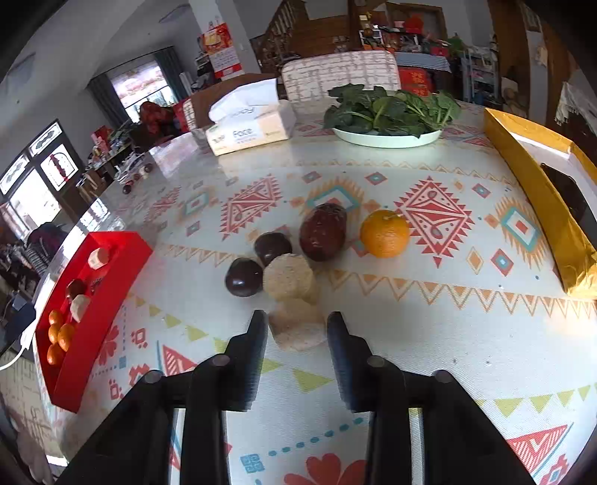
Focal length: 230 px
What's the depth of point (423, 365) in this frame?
approximately 101 mm
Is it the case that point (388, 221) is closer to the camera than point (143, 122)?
yes
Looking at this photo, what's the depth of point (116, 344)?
approximately 164 mm
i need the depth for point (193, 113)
approximately 808 mm
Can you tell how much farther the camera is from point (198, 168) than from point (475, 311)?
approximately 265 mm
